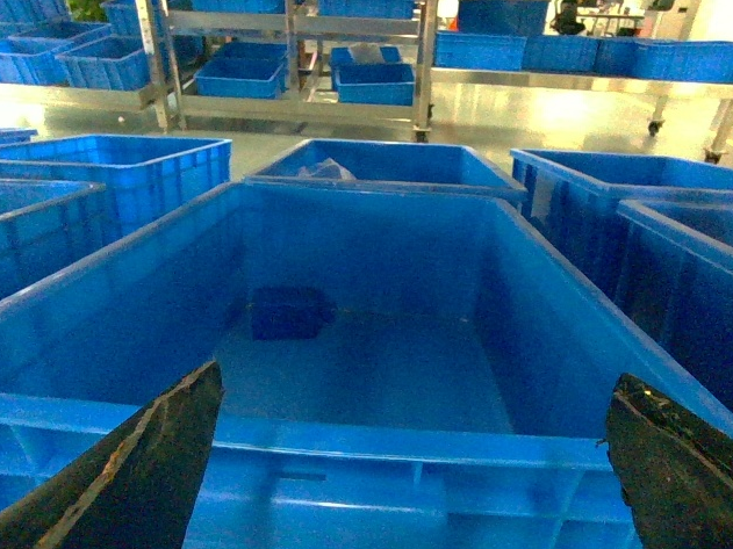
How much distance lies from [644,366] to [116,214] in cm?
66.2

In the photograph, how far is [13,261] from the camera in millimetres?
402

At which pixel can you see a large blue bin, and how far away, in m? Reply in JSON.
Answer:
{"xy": [376, 441], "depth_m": 0.154}

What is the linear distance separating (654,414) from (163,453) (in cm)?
8.8

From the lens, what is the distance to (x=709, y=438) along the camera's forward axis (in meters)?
0.076

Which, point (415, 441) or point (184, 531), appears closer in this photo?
point (184, 531)

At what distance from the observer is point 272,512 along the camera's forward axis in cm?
16.3

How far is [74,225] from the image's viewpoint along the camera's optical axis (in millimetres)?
480

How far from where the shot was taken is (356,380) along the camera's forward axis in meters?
0.463

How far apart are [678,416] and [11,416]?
0.188 metres

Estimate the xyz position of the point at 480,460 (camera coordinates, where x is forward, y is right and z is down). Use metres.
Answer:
(0.147, 0.036, 0.059)

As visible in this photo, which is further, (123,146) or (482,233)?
(123,146)

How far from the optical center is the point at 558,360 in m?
0.308

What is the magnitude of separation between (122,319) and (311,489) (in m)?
0.222

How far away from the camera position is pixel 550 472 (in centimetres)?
15.4

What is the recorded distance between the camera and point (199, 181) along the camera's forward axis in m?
0.863

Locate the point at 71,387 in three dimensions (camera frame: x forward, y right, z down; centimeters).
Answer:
(26.9, -16.8, 6.4)

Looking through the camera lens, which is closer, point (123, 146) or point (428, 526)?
point (428, 526)
